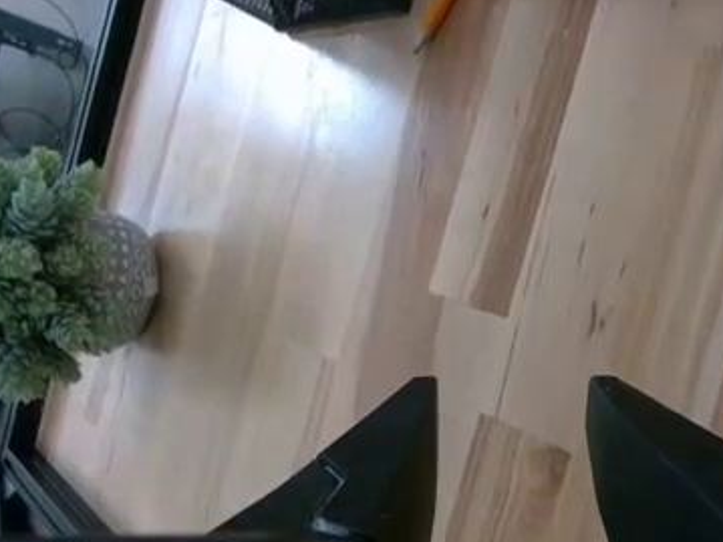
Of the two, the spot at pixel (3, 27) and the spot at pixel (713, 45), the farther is the spot at pixel (3, 27).
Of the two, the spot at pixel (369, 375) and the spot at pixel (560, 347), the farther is the spot at pixel (369, 375).
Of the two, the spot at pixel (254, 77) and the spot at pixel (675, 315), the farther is the spot at pixel (254, 77).
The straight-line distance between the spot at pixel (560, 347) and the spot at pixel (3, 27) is 3452 mm.
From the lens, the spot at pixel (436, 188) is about 292 mm away.
